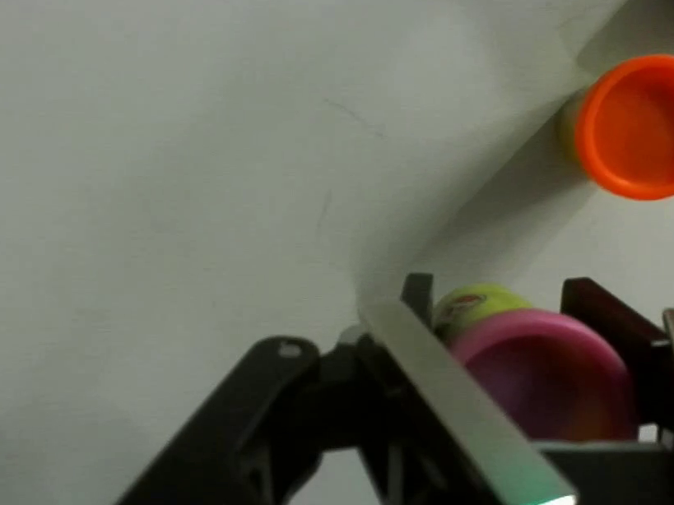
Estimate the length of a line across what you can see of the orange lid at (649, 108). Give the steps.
Real size ≈ 5.0 cm
Opposite edges: (649, 56), (649, 199)
Apparent size = 199 − 56 = 143 px
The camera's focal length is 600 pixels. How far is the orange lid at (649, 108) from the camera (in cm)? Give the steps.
Distance = focal length × real size ÷ apparent size = 600 × 5.0 ÷ 143 = 21.0 cm
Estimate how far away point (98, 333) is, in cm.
28.0
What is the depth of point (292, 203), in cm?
27.2
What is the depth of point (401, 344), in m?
0.108
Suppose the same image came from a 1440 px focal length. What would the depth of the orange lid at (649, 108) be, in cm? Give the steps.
Distance = focal length × real size ÷ apparent size = 1440 × 5.0 ÷ 143 = 50.3 cm
